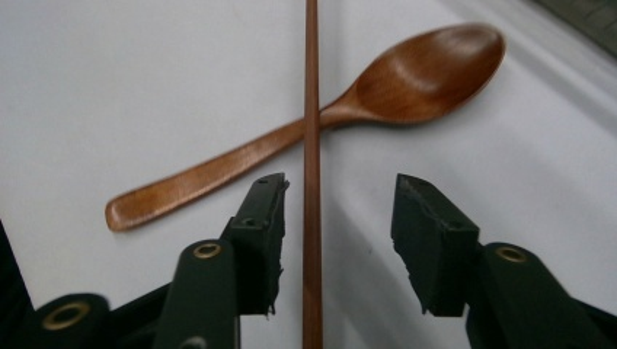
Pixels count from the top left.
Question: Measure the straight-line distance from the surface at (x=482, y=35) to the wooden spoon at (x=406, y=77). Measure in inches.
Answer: 1.4

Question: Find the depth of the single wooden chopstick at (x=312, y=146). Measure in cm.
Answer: 11.7

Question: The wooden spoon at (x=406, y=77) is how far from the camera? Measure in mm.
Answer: 136

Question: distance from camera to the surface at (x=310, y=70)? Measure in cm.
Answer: 14.1

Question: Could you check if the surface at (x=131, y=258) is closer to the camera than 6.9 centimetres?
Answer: nope

